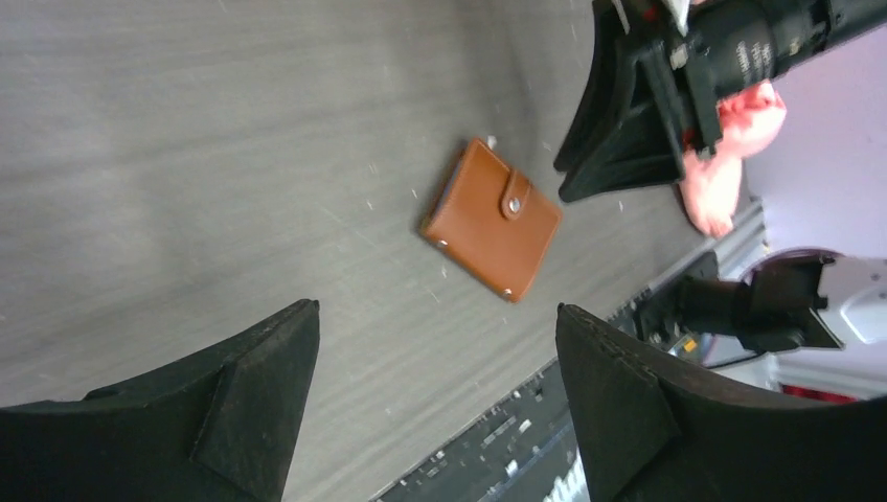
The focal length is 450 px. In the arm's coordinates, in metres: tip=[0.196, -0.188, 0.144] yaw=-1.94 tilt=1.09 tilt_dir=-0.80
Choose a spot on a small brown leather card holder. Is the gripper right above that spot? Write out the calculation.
Small brown leather card holder: pixel (491, 224)
Going straight down, the gripper lands at: (295, 297)
Offset right in the image ≈ 0.133 m
Offset up in the image ≈ 0.049 m
Image right, in the arm's axes = (cos(yaw), sin(yaw)) = (cos(-1.94), sin(-1.94)) = (-0.361, -0.933)
Image up, in the arm's axes = (-sin(yaw), cos(yaw)) = (0.933, -0.361)
Move = offset right * image right + offset up * image up = 0.133 * (-0.361, -0.933) + 0.049 * (0.933, -0.361) = (-0.002, -0.142) m
New position = tip + move = (0.196, -0.188) + (-0.002, -0.142) = (0.194, -0.330) m
Distance to move = sqrt((-0.002)^2 + (-0.142)^2) = 0.142 m
Lined up (within 0.02 m)? 0.142 >= 0.02, so no
